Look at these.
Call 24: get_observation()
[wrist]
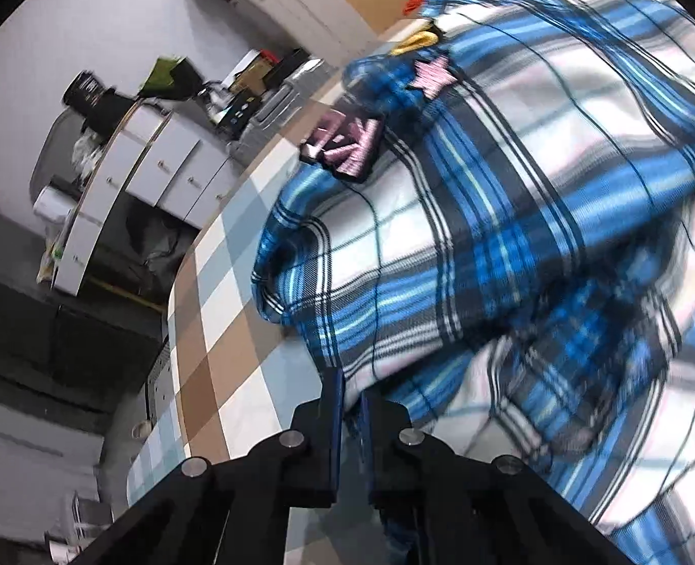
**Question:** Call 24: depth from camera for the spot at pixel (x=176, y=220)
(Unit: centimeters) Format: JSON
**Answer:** {"result_cm": 124}

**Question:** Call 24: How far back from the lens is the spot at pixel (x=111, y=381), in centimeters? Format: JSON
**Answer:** {"result_cm": 136}

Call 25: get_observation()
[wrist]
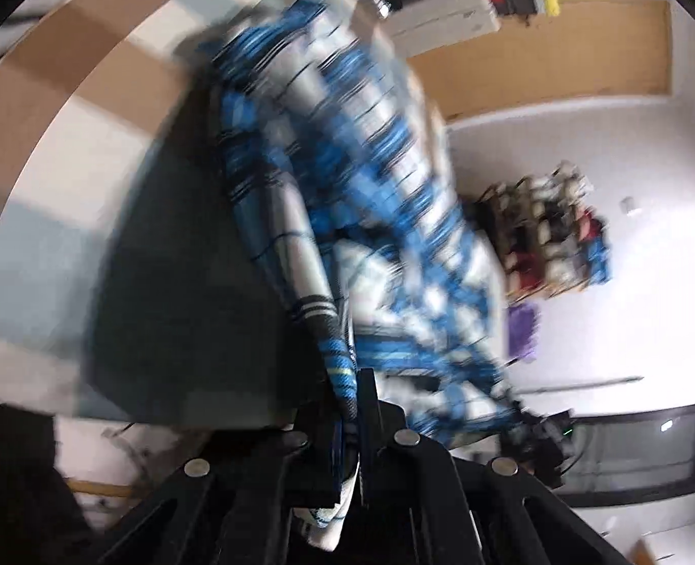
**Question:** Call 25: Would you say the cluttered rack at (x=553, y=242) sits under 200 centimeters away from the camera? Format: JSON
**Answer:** {"result": true}

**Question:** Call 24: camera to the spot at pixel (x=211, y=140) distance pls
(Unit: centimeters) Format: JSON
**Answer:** {"result_cm": 105}

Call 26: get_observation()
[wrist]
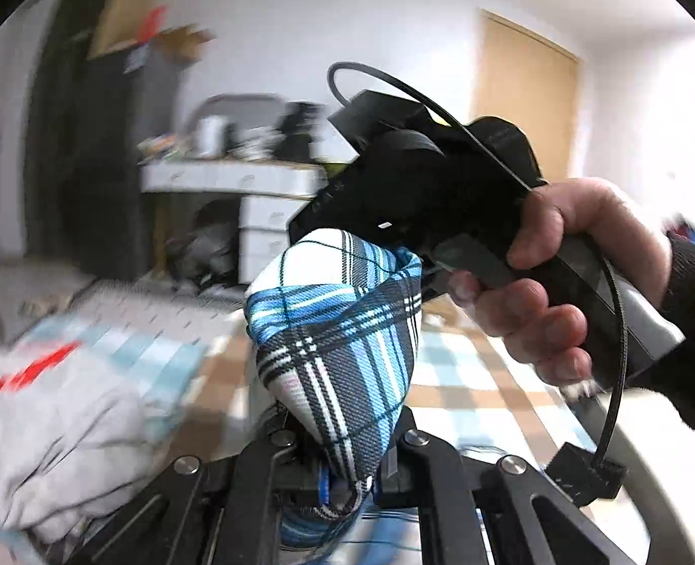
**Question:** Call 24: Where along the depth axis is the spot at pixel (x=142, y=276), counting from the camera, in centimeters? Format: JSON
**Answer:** {"result_cm": 131}

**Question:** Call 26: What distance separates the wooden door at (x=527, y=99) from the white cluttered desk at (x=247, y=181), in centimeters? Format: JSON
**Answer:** {"result_cm": 172}

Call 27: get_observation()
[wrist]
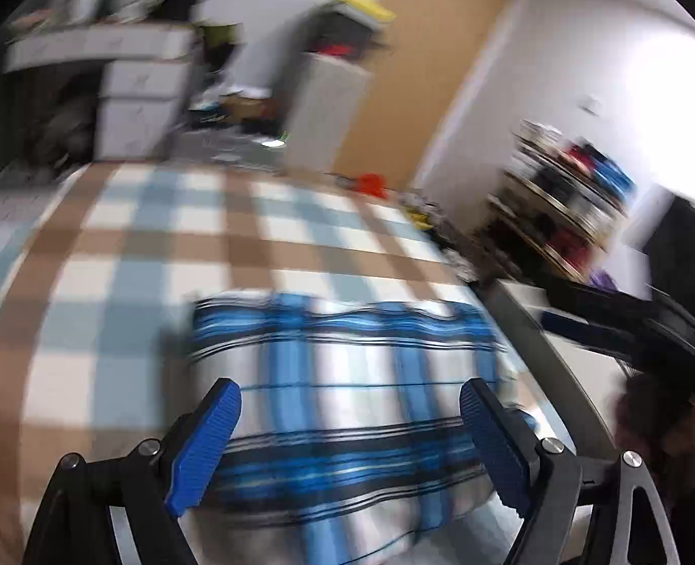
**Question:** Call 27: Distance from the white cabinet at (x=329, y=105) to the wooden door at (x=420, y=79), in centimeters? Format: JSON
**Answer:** {"result_cm": 88}

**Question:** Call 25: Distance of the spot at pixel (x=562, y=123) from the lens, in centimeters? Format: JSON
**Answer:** {"result_cm": 164}

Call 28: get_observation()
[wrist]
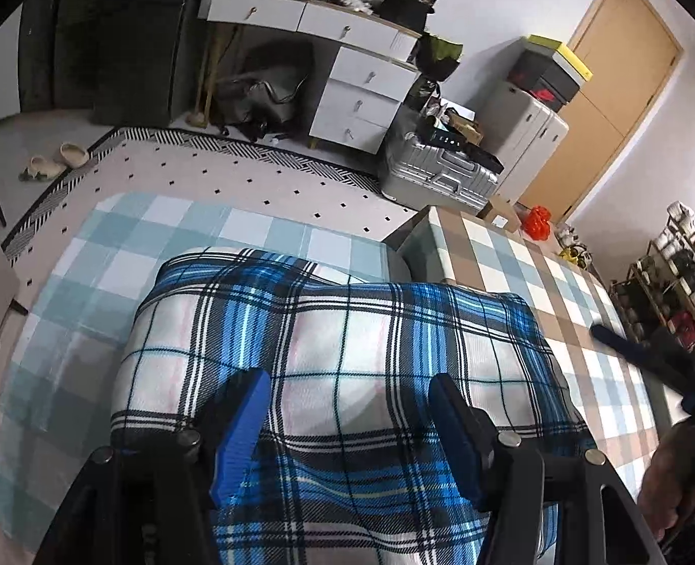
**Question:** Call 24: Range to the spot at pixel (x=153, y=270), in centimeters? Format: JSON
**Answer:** {"result_cm": 128}

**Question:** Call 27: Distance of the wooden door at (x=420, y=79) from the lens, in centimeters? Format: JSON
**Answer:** {"result_cm": 169}

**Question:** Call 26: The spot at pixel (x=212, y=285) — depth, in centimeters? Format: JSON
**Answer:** {"result_cm": 153}

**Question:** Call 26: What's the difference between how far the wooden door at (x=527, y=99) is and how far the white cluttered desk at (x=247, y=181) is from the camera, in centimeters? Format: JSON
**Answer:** {"result_cm": 22}

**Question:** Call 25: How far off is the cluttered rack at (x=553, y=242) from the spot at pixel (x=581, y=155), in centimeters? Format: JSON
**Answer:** {"result_cm": 85}

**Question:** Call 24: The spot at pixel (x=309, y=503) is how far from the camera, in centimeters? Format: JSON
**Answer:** {"result_cm": 6}

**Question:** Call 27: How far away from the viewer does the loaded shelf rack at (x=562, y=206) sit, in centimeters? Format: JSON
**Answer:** {"result_cm": 116}

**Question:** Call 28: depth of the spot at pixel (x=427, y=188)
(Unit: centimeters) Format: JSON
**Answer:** {"result_cm": 117}

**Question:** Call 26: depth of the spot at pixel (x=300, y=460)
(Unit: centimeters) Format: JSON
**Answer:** {"result_cm": 8}

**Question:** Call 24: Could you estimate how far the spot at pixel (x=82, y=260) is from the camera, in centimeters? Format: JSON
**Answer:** {"result_cm": 98}

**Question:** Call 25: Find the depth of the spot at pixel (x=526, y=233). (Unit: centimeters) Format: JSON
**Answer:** {"result_cm": 141}

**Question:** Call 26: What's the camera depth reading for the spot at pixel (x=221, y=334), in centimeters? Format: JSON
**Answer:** {"result_cm": 53}

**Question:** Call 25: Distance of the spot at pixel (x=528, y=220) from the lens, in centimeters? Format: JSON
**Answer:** {"result_cm": 141}

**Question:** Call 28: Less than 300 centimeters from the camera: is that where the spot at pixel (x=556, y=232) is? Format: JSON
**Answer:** {"result": true}

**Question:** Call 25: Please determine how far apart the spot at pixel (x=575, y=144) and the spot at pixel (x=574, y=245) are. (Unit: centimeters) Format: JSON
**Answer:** {"result_cm": 91}

